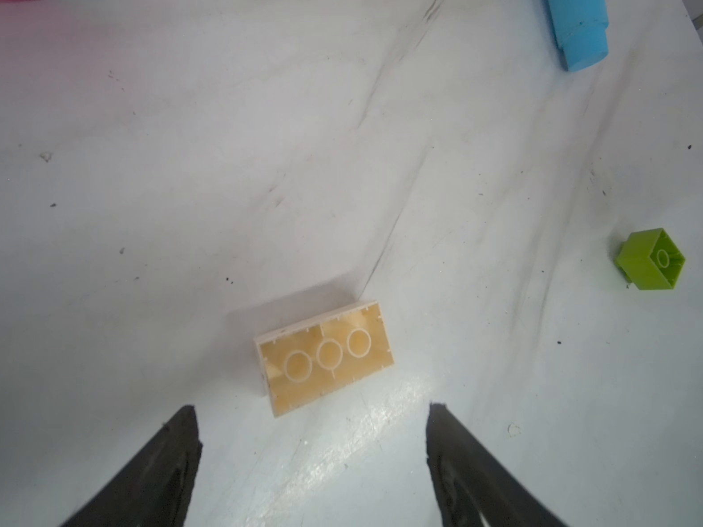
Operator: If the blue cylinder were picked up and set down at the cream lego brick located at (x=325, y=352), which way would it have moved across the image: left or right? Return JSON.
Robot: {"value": "left"}
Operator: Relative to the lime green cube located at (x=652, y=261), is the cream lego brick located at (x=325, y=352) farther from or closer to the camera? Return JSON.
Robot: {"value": "closer"}
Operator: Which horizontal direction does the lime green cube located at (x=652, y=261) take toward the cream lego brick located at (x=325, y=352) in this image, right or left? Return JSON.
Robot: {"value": "left"}
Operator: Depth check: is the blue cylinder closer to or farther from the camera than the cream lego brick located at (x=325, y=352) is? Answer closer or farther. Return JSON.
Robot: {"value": "farther"}
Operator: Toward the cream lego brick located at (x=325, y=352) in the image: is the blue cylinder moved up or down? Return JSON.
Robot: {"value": "down"}
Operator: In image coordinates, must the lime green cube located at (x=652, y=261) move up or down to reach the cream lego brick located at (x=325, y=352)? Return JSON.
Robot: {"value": "down"}
